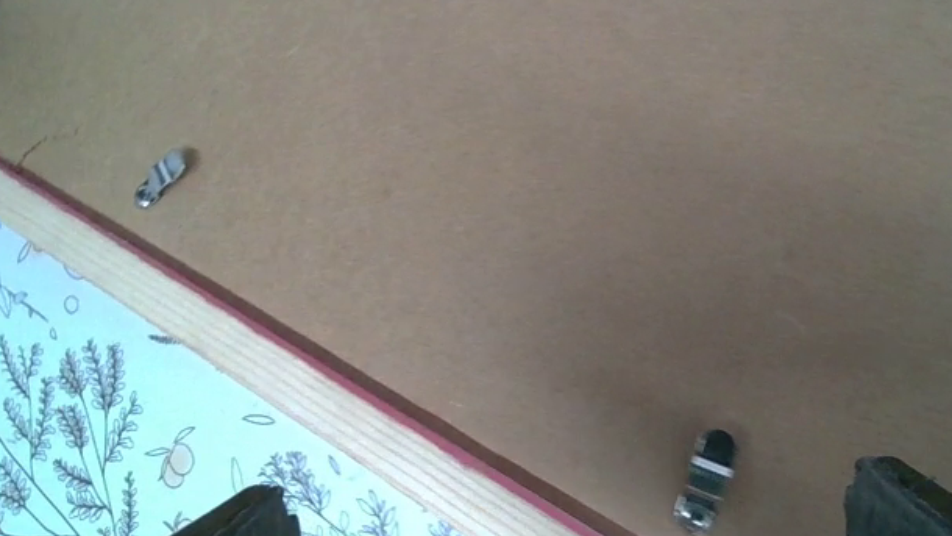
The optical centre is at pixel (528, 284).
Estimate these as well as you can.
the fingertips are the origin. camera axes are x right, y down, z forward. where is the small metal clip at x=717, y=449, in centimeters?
[3.9, 0.2, 5.1]
